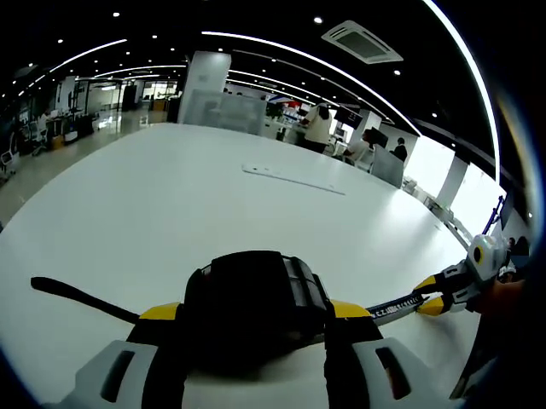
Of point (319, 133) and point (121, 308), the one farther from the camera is point (319, 133).
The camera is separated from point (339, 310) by 8.3 cm.
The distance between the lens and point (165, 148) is 42.1 cm.
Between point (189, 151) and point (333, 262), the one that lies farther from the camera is point (189, 151).
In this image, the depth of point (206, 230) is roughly 21.4 cm.
